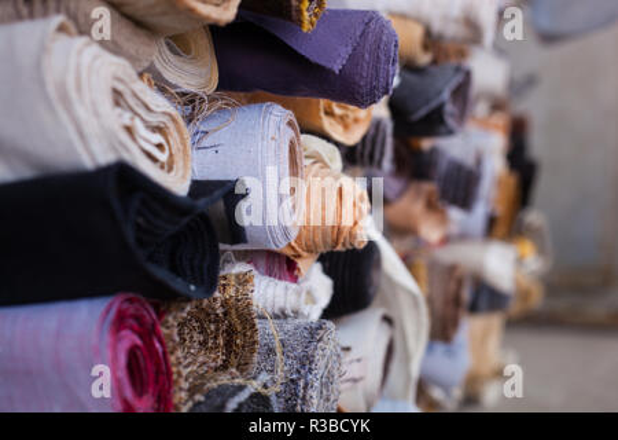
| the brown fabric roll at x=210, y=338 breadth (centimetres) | 12.4 |
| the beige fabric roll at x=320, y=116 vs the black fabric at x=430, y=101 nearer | beige fabric roll |
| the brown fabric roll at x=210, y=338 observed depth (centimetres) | 118.6 |
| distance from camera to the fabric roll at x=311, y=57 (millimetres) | 1202 |
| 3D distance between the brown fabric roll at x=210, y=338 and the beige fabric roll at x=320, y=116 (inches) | 14.0 |
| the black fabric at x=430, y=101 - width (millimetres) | 147 |
